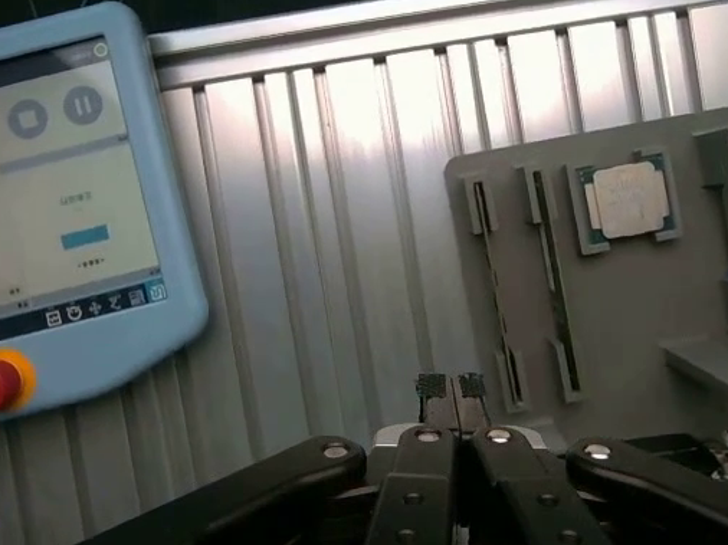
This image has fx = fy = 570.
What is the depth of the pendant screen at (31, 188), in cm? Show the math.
Physical size ≈ 16.3 cm
Opposite edges: (2, 62), (63, 323)
Apparent size = √((63 − 2)² + (323 − 62)²) = 268 px
Depth = focal length × physical size ÷ apparent size = 570 × 16.3 ÷ 268 = 34.7 cm
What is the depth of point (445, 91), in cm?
37.2
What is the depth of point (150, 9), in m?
1.195
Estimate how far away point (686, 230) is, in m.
0.360
